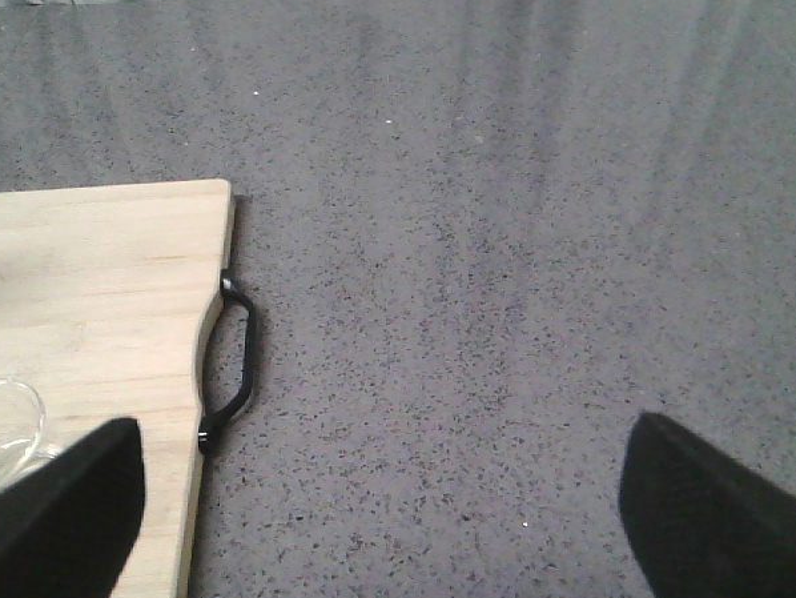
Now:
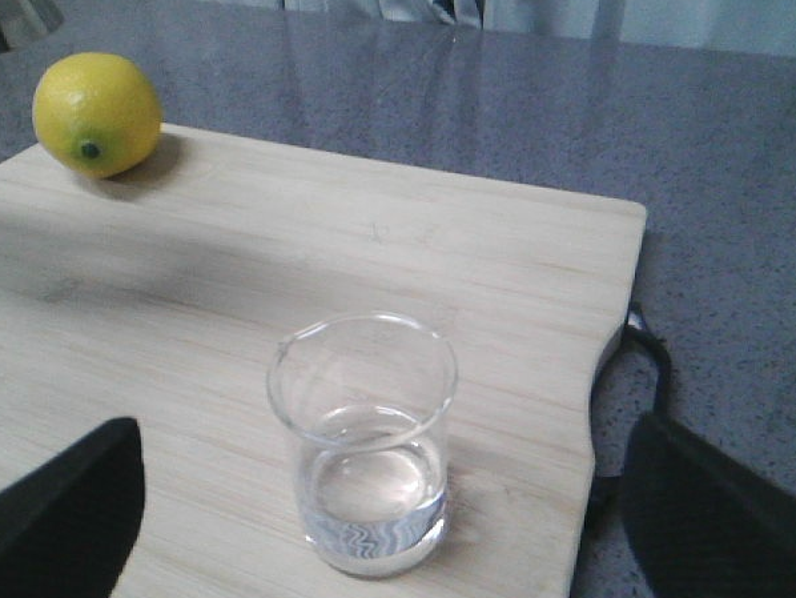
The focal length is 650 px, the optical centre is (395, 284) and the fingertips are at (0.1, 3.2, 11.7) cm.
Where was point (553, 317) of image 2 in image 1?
[163, 304]
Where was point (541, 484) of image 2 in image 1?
[163, 439]
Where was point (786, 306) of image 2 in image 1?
[339, 233]
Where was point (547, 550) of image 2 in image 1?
[171, 483]
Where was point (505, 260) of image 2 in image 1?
[119, 264]
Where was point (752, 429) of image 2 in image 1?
[316, 337]
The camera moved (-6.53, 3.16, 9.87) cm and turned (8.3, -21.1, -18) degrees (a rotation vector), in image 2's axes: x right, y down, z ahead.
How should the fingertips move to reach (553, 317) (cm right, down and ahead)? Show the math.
Same point in image 1: (163, 304)
Lens distortion: small
Without the rotation = (163, 304) rotated by (-8.3, 21.1, 18) degrees = (398, 362)
Disparity in x = 398 - 553 = -155 px
Pixels from centre = 398 - 395 = 3 px
Depth = (focal length × move right - pixels from centre × move ahead) / disparity = (650 × (-6.53) - 3 × 9.87) / (-155) = (-4244.5 - 29.61) / (-155) = -4274.11 / (-155) = 27.6 cm
Right of the camera = (x - centre x) × depth / focal length = (553 - 395) × 27.6 / 650 = 6.7 cm
Down from the camera = (y - centre y) × depth / focal length = (317 - 284) × 27.6 / 650 = 1.4 cm
From the fingertips = (right, down, depth) - fingertips = (6.7, 1.4, 27.6) - (0.1, 3.2, 11.7) = (6.6, -1.8, 15.9) cm
If I closed now, would that point be between the fingertips? no
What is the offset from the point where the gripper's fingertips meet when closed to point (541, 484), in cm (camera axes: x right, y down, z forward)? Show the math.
Same point in image 1: (163, 439)
Lens distortion: small
Without the rotation = (163, 439) rotated by (-8.3, 21.1, 18) degrees = (355, 486)
Disparity in x = 355 - 541 = -186 px
Pixels from centre = 355 - 395 = -40 px
Depth = (focal length × move right - pixels from centre × move ahead) / disparity = (650 × (-6.53) - (-40) × 9.87) / (-186) = (-4244.5 - (-394.8)) / (-186) = -3849.7 / (-186) = 20.7 cm
Right of the camera = (x - centre x) × depth / focal length = (541 - 395) × 20.7 / 650 = 4.6 cm
Down from the camera = (y - centre y) × depth / focal length = (484 - 284) × 20.7 / 650 = 6.4 cm
From the fingertips = (right, down, depth) - fingertips = (4.6, 6.4, 20.7) - (0.1, 3.2, 11.7) = (4.5, 3.2, 9.0) cm
If I closed now, would that point be between the fingertips? no
